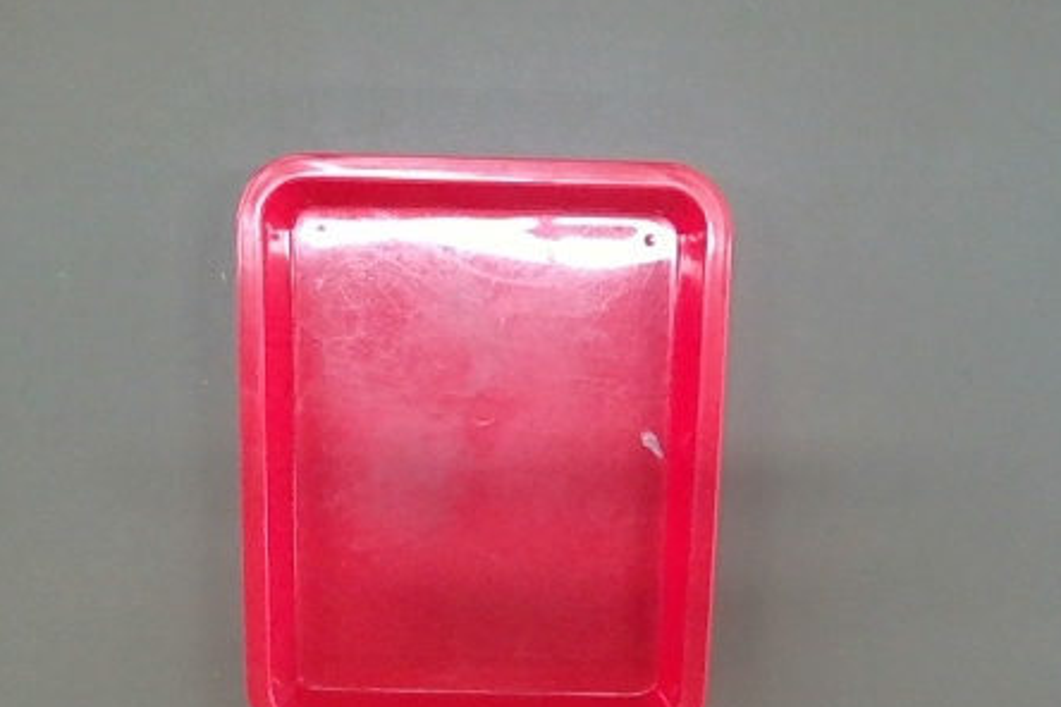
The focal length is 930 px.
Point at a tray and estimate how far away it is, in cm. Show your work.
Pixel: (479, 452)
Edge pixels: (242, 450), (718, 460)
Size in pixels = √((718 - 242)² + (460 - 450)²) = 476 px
Actual size ≈ 26.3 cm
Distance = focal length × actual size / size in pixels = 930 × 26.3 / 476 = 51.4 cm
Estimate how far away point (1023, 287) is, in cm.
53.2
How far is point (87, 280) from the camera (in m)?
0.527
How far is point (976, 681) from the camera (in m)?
0.568
